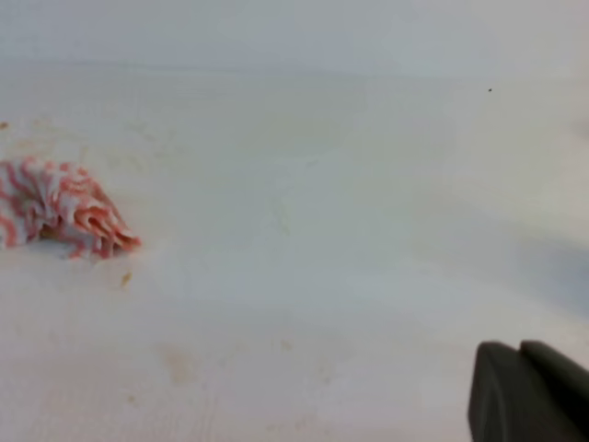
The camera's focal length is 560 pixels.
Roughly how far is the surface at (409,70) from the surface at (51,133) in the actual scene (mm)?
351
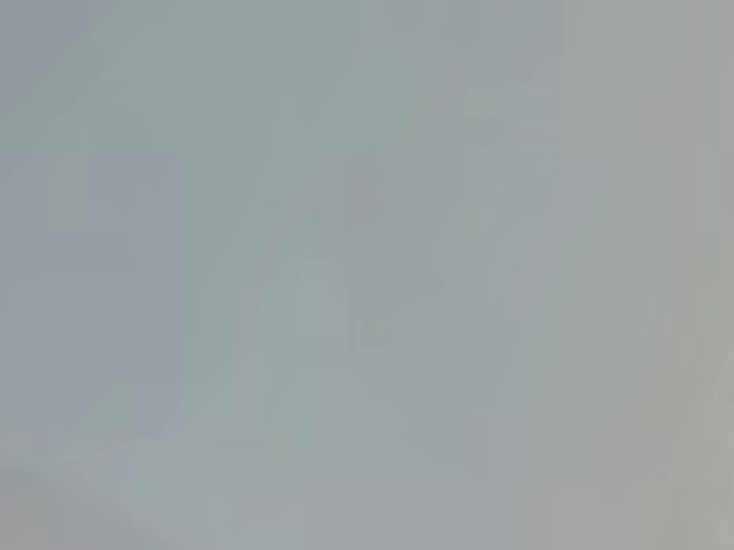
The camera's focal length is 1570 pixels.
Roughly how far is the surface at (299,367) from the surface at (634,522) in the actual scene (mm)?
168
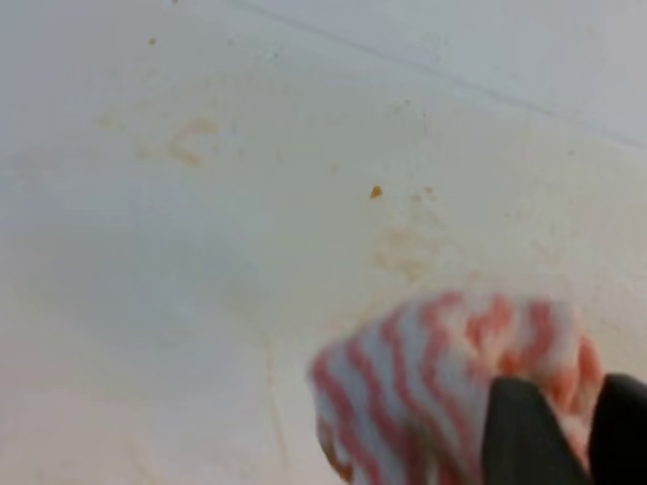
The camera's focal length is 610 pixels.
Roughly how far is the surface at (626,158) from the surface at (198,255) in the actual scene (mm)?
282
